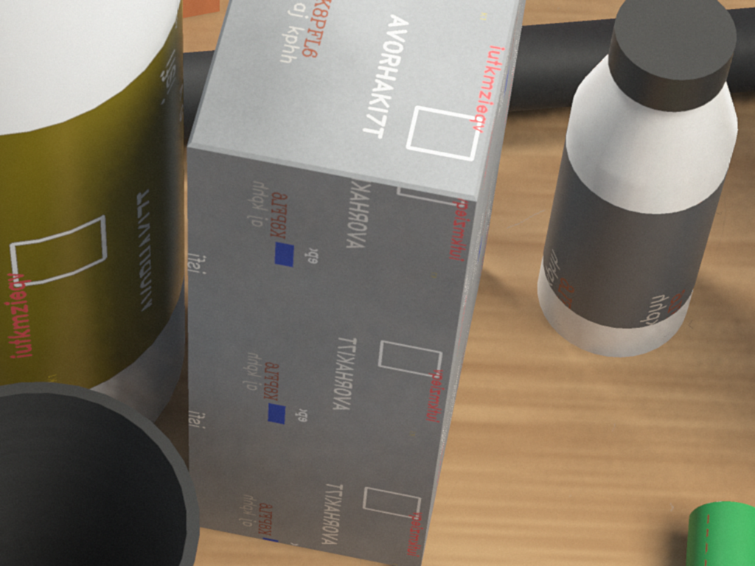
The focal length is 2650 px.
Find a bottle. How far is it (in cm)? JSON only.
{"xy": [641, 178], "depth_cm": 66.6}
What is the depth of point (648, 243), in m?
0.688
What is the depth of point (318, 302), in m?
0.597
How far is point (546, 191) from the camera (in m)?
0.765
